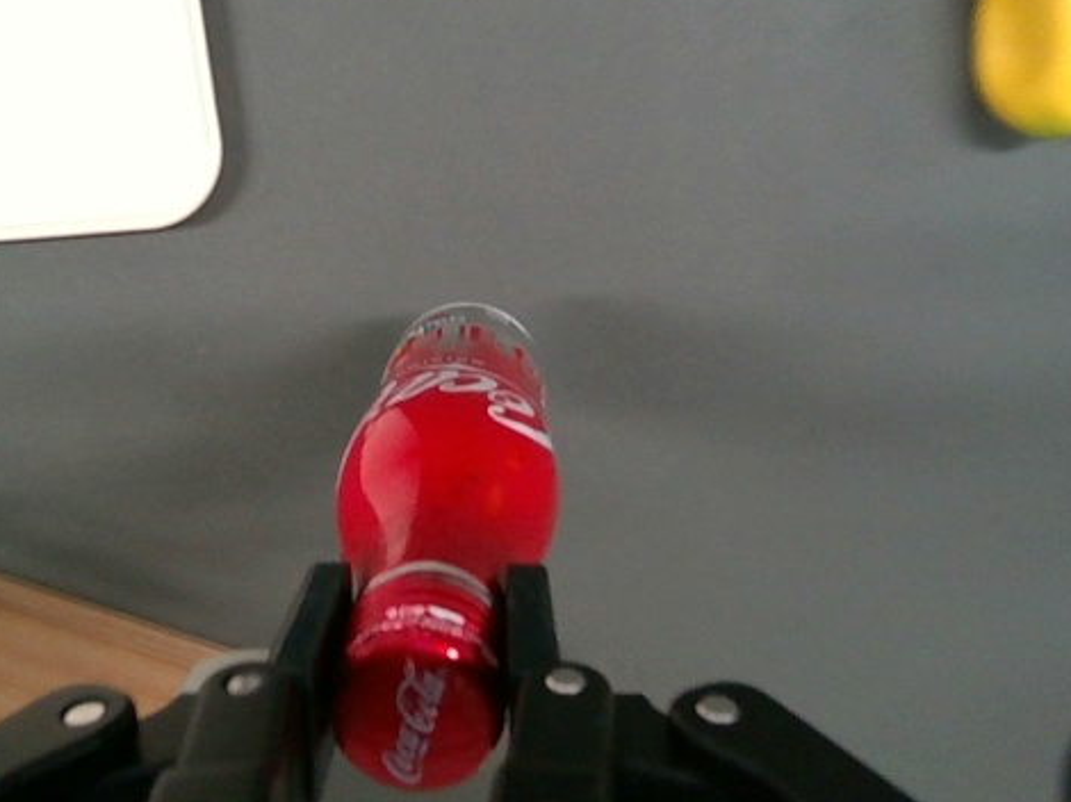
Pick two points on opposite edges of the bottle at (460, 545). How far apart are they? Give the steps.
Real size ≈ 4.2 cm
Edges: (344, 543), (546, 547)
Size in pixels = √((546 − 344)² + (547 − 543)²) = 202 px
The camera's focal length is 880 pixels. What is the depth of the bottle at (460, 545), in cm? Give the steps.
Depth = focal length × real size / size in pixels = 880 × 4.2 / 202 = 18.3 cm
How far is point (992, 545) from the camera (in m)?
0.422
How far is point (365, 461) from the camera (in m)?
0.192
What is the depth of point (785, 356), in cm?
39.6
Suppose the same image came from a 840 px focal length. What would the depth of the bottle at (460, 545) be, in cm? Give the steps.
Depth = focal length × real size / size in pixels = 840 × 4.2 / 202 = 17.5 cm
